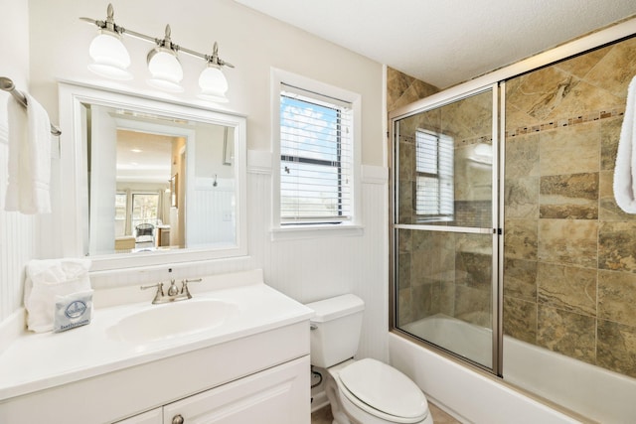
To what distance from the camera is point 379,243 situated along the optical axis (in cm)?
207

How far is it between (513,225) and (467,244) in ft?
1.61

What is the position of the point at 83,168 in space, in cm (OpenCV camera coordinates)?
(-96, -18, 114)

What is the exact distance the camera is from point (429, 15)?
1.53 m

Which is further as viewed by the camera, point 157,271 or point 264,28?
point 264,28

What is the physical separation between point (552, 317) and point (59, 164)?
2.85m

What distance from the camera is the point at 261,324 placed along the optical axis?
0.99 metres

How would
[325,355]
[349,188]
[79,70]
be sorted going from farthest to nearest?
1. [349,188]
2. [325,355]
3. [79,70]

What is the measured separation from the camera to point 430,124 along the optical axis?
1970mm

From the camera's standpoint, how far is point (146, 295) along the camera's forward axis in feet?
3.96

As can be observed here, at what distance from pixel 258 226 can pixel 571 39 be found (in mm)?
2277

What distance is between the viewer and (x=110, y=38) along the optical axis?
106 cm

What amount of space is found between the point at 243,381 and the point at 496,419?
1388 millimetres

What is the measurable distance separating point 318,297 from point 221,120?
117cm

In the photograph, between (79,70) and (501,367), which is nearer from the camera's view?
(79,70)

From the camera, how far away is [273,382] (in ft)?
3.37

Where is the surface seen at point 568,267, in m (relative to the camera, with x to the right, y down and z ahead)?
(1.63, 0.36, 1.79)

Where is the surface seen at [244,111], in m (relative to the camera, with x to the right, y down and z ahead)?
(-0.40, -0.54, 1.49)

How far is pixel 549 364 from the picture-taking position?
5.96 feet

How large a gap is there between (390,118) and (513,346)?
73.2 inches

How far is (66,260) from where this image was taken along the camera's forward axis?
1.01 m

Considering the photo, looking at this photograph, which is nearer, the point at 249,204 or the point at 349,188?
the point at 249,204

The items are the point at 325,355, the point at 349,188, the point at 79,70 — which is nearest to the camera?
the point at 79,70
